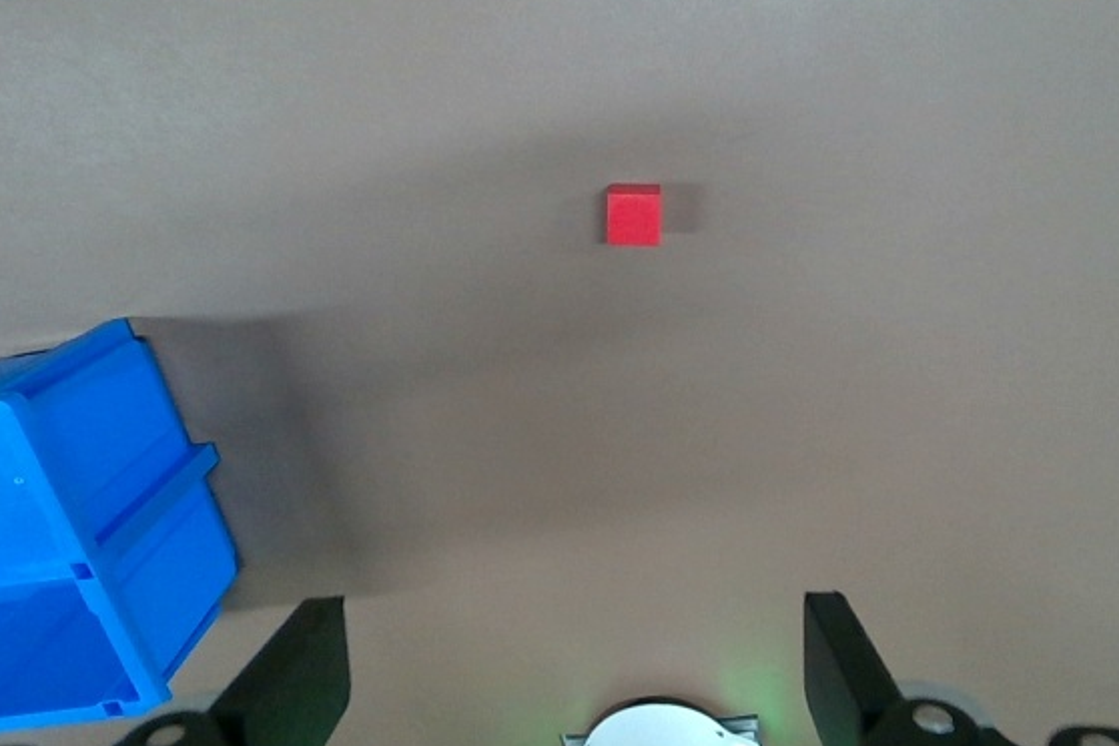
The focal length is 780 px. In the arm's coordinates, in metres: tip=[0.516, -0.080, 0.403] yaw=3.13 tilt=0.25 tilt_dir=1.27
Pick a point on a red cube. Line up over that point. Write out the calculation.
Red cube: pixel (634, 203)
Where the gripper would land: (646, 217)
Gap right in the image ≈ -0.008 m
Gap up in the image ≈ 0.010 m
Image right, in the arm's axes = (cos(yaw), sin(yaw)) = (cos(3.13), sin(3.13)) = (-1.000, 0.012)
Image up, in the arm's axes = (-sin(yaw), cos(yaw)) = (-0.012, -1.000)
Move = gap right × image right + gap up × image up = -0.008 × (-1.000, 0.012) + 0.010 × (-0.012, -1.000) = (0.008, -0.010) m
New position = tip + move = (0.516, -0.080) + (0.008, -0.010) = (0.524, -0.090) m
Distance to move = √(0.008² + (-0.010)²) = 0.013 m
Lined up before moving (within 0.02 m)? 0.013 < 0.02, so yes
